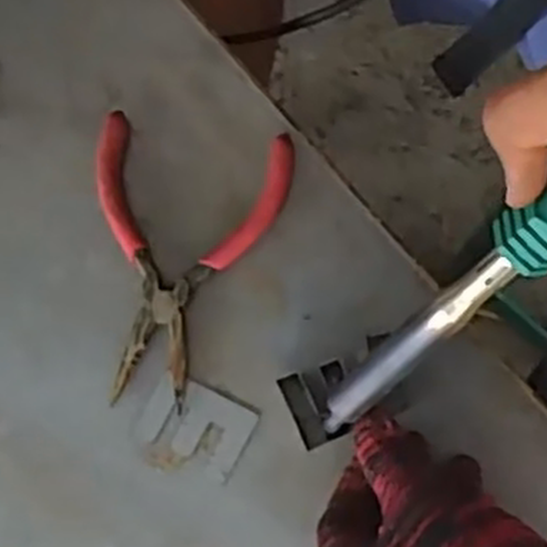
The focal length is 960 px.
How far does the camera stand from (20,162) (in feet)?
1.702

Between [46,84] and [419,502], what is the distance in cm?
29.9

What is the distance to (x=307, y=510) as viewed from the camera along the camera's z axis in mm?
461

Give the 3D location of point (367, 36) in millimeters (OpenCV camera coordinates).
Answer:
(133, -328, 1337)

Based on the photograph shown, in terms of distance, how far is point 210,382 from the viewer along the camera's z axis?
18.97 inches

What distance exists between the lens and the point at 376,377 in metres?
0.413

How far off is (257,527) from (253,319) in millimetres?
103

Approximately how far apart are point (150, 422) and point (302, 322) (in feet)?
0.295

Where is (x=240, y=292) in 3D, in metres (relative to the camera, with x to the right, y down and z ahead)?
(-0.016, 0.010, 0.488)

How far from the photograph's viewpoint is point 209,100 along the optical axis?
52.1 centimetres

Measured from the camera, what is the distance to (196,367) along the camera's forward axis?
0.483 m

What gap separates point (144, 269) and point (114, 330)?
0.112ft

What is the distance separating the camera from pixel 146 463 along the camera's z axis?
1.559ft

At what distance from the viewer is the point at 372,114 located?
51.56 inches

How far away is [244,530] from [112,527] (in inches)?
2.55

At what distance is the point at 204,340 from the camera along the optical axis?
0.484 meters

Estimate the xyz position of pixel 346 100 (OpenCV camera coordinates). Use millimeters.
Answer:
(101, -235, 1315)

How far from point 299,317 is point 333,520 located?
4.16 inches
